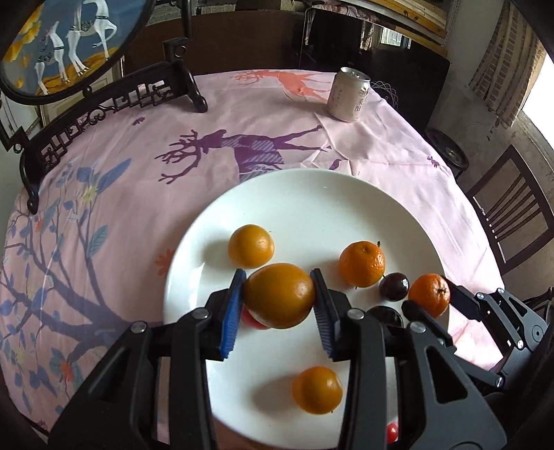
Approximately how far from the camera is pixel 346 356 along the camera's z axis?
0.201 ft

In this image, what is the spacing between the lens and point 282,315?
8.9 centimetres

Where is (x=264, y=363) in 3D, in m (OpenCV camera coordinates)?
(-0.010, 0.114, 0.140)

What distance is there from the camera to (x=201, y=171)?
236 mm

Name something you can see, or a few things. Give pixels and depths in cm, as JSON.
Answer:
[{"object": "mandarin", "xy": [362, 263], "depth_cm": 15.8}, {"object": "drink can", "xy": [349, 93], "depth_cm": 29.0}, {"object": "smooth orange fruit", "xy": [280, 294], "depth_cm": 9.1}, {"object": "white plate", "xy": [311, 207], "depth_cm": 21.4}]

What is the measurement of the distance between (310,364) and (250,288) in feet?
0.341

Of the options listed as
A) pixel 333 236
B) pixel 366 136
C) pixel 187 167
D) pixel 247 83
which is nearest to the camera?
pixel 333 236

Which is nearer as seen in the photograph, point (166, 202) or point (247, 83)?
point (166, 202)

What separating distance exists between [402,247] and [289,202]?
0.130 m

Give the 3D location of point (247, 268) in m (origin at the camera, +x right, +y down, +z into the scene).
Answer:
(-0.024, 0.039, 0.168)

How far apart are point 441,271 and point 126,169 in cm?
39.5

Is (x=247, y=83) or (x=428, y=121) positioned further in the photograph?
(x=428, y=121)

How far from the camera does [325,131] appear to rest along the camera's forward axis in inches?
12.02

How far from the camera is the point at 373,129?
0.330 metres

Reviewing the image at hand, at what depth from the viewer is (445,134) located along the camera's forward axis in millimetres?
1026

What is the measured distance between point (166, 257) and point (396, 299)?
21.5 centimetres

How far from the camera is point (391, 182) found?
0.855 feet

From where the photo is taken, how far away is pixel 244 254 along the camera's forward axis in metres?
0.160
